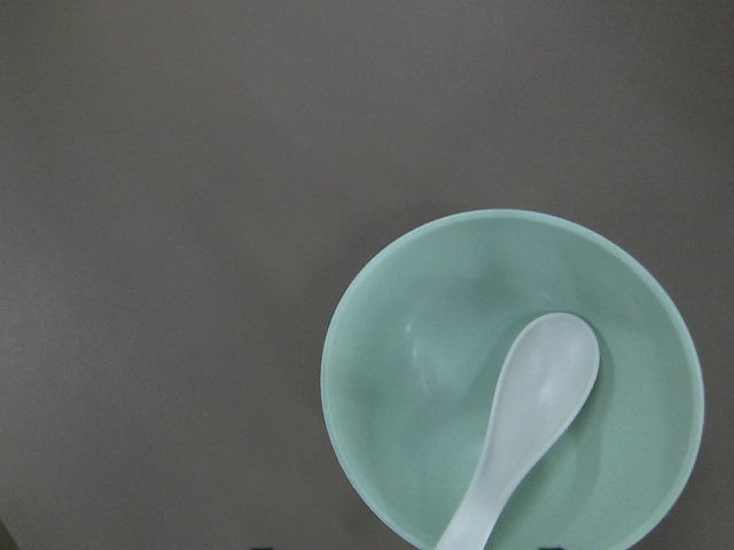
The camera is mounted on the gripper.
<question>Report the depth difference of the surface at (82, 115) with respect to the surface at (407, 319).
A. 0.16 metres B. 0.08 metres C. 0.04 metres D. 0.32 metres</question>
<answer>B</answer>
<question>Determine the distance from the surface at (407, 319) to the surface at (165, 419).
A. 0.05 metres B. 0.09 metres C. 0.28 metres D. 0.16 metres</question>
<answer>D</answer>
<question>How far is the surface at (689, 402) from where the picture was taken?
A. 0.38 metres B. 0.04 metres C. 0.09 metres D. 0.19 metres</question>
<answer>D</answer>
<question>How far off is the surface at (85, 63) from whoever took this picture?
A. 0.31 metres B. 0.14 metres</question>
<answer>A</answer>
